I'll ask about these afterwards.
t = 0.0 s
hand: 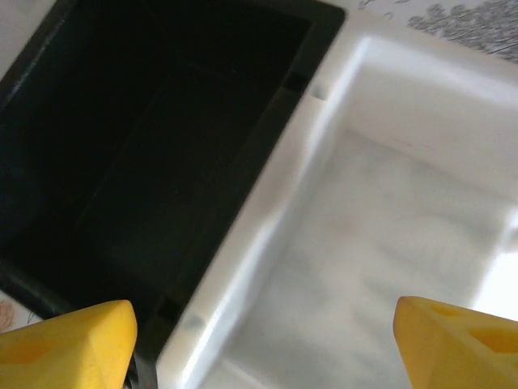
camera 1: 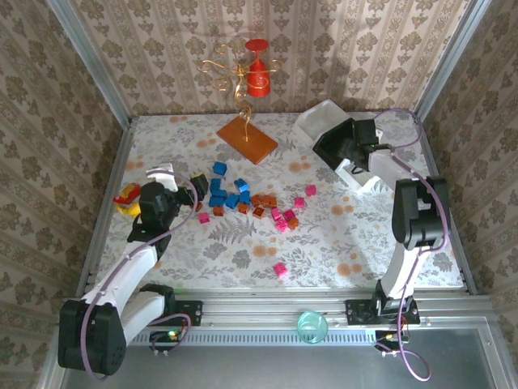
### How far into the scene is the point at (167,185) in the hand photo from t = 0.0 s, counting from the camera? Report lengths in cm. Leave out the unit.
19.4

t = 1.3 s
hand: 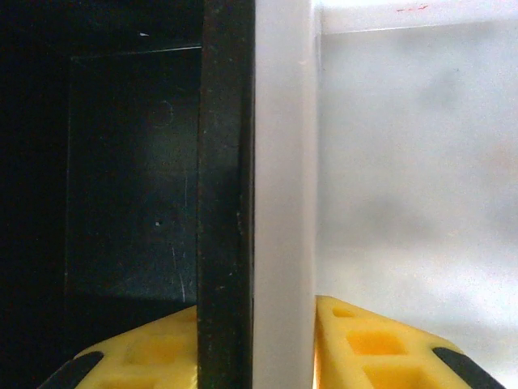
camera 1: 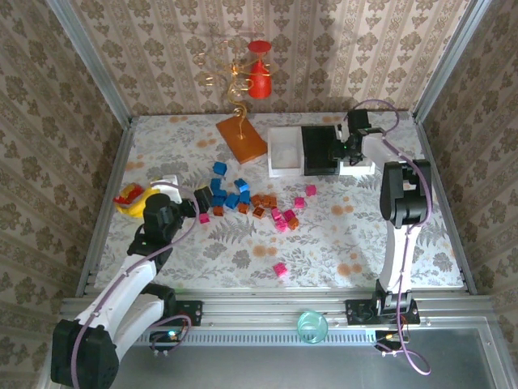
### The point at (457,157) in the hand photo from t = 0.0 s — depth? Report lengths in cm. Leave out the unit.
15.7

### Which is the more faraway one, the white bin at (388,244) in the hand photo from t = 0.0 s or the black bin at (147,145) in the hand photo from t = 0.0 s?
black bin

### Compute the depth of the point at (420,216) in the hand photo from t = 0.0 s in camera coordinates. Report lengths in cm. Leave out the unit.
17.0

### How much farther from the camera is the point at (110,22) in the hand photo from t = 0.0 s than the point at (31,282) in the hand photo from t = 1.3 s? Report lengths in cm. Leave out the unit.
2.5

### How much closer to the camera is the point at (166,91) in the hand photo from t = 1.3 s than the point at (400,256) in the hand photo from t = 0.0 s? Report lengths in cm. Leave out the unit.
2.9

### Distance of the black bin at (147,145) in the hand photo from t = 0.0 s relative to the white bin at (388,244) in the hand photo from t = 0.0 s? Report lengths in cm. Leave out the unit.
15.6

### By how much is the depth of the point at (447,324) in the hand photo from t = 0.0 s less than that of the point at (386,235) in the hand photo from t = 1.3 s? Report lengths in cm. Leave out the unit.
5.2

